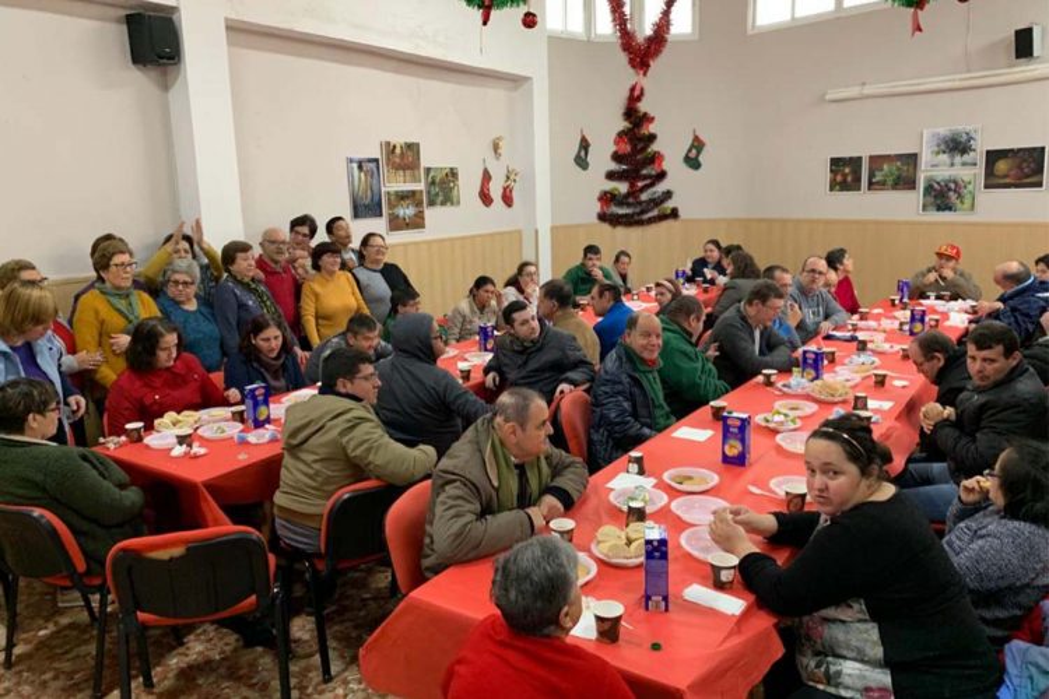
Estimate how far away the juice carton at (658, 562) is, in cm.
226.0
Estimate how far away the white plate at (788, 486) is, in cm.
316.6
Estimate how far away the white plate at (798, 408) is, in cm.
430.1
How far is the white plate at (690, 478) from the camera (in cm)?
325.4
